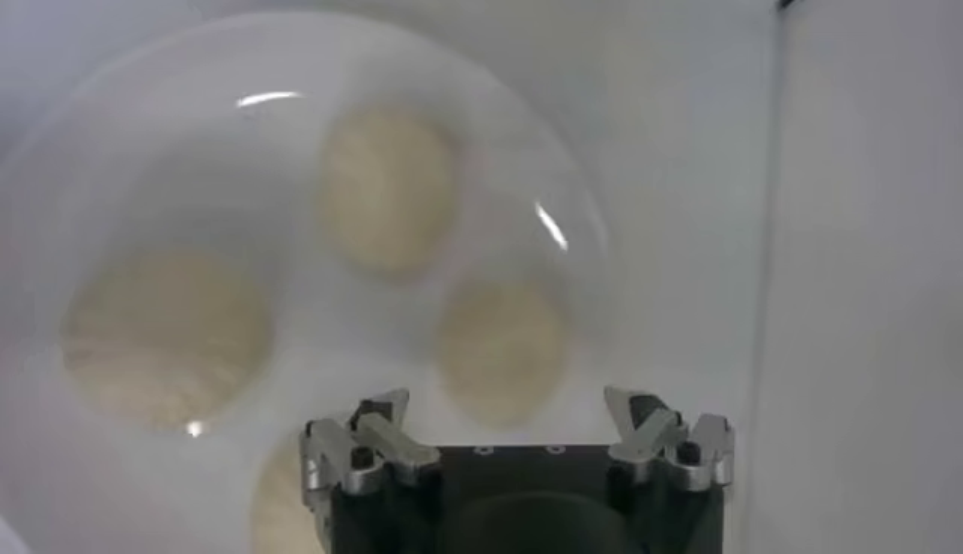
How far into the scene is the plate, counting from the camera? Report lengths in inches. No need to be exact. Approximately 10 in.
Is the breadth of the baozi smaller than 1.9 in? No.
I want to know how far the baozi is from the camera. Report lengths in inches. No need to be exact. Approximately 12 in.
